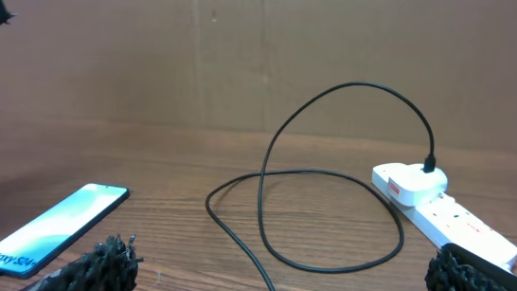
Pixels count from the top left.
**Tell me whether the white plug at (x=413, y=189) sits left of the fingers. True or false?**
False

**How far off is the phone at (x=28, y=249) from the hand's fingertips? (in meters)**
0.384 m

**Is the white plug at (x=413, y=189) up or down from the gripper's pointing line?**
Down

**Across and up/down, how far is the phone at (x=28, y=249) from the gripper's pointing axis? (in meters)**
0.289 m to the left and 0.173 m down

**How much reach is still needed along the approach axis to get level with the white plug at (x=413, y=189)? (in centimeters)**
24.6 cm

